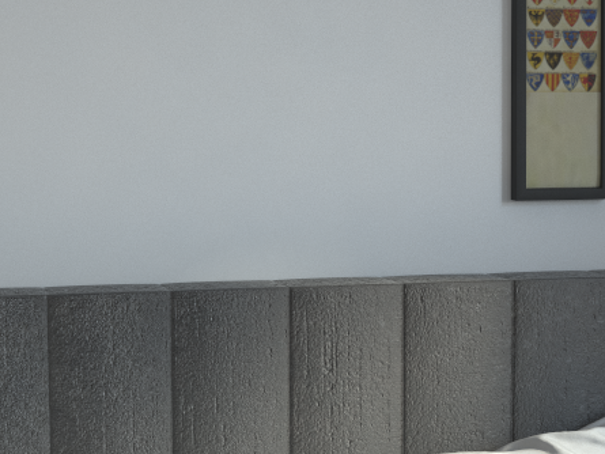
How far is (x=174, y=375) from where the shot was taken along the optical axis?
1656mm

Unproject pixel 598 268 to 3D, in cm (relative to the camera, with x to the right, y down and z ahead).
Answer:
(48, 7, 200)

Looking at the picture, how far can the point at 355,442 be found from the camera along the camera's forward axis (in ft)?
5.67

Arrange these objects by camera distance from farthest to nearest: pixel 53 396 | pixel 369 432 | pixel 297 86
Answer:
pixel 297 86 → pixel 369 432 → pixel 53 396

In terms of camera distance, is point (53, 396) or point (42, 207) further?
point (42, 207)

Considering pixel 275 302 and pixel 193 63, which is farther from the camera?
pixel 193 63

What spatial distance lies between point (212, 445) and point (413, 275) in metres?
0.41

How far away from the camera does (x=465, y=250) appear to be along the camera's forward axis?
1937mm

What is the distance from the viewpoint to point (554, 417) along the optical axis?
1.81 meters

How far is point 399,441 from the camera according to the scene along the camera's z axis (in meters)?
1.75

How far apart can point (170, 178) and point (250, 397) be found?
0.36 metres

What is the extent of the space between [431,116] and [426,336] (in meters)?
0.37

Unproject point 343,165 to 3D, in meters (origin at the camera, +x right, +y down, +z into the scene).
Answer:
(0.06, -0.10, 1.87)

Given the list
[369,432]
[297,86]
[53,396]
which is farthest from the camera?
[297,86]

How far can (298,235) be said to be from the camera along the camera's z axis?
1.86 m

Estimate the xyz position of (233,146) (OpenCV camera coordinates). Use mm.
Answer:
(-105, -123, 1824)

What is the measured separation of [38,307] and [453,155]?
707mm

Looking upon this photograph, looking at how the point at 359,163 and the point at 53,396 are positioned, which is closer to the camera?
the point at 53,396

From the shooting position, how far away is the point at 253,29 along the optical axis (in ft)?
5.98

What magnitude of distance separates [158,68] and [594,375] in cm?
79

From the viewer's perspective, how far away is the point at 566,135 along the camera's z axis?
196cm

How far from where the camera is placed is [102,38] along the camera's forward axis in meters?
1.76

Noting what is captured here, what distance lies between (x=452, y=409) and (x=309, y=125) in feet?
1.56
